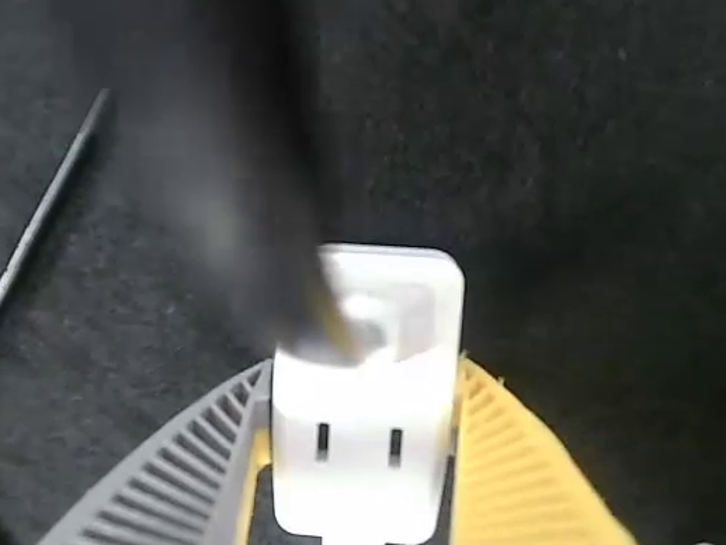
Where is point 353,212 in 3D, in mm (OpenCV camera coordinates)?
(-2, -11, 113)

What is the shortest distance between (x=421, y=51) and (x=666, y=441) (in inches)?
3.14

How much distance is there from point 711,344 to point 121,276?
0.345ft

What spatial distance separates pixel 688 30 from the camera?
104mm

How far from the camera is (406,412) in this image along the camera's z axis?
108 mm

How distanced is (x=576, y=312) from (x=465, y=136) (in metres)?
0.036

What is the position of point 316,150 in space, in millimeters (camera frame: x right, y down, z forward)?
(-8, -21, 112)

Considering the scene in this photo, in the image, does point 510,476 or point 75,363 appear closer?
point 510,476

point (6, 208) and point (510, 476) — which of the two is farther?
point (6, 208)

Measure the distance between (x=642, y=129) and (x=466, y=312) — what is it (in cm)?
4.1

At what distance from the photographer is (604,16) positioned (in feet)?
0.344

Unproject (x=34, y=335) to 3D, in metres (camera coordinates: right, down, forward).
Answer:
(-0.064, 0.012, 0.121)

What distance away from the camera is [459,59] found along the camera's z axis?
4.23 inches

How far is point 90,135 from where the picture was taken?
11.4cm

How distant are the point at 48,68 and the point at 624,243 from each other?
105 mm

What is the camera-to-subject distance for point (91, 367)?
12.1 centimetres

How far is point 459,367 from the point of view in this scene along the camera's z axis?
0.116 meters

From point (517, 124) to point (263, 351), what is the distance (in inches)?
2.36

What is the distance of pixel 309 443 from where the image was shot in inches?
4.35

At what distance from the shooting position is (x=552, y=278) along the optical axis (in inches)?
4.42
